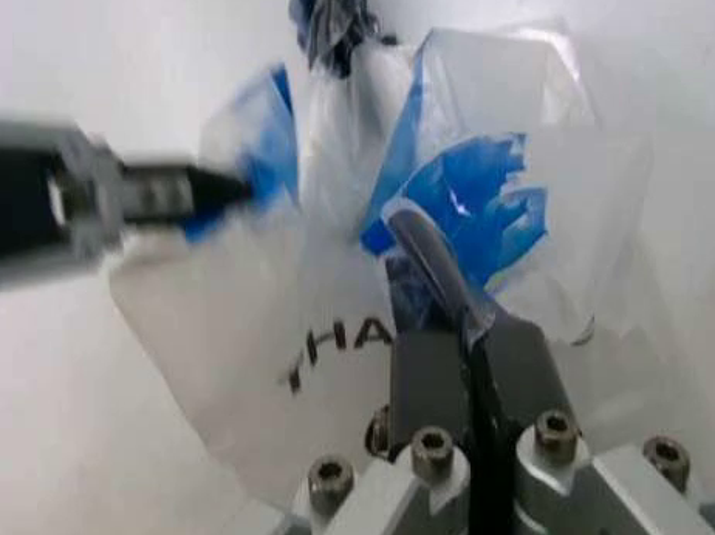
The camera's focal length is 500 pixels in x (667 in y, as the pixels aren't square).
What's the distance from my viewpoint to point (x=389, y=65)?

Somewhere near 36.1 centimeters.

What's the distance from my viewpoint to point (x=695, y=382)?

Somewhere near 35.4 centimeters.

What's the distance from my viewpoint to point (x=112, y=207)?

Somewhere near 19.3 centimeters.

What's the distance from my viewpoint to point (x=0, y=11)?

Somewhere near 49.3 centimeters.

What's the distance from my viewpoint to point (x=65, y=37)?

Somewhere near 47.8 centimeters.

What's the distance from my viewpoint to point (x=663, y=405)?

Somewhere near 36.4 centimeters.

